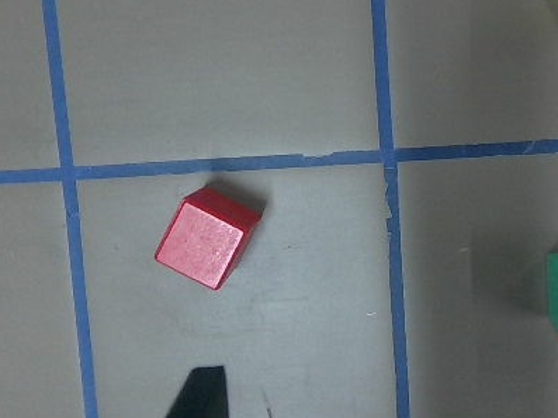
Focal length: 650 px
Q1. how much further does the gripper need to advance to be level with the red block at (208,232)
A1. 10.8 inches

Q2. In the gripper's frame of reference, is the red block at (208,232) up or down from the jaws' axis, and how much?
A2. Down by 1.3 inches

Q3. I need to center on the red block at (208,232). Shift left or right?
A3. Left

